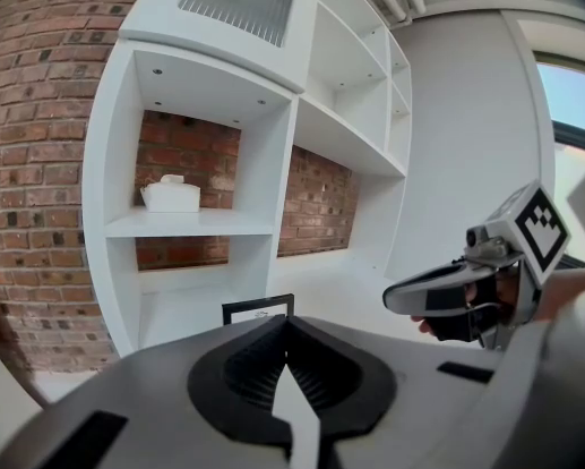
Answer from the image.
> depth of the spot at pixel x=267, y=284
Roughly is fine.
Looks like 33 centimeters.
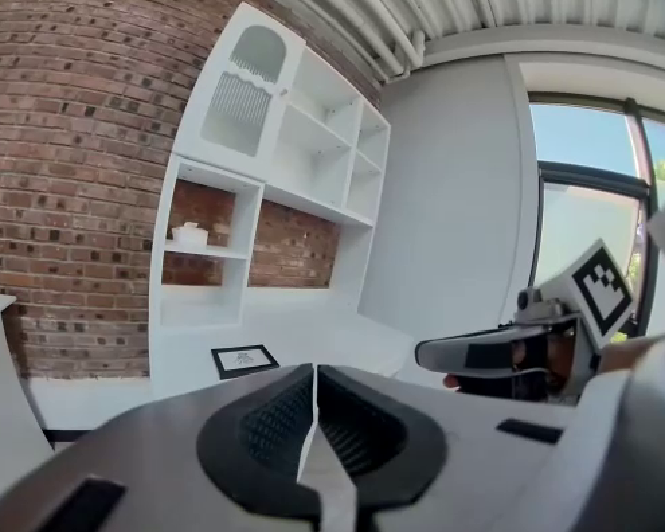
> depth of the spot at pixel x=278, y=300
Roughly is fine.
Looks like 104 centimeters.
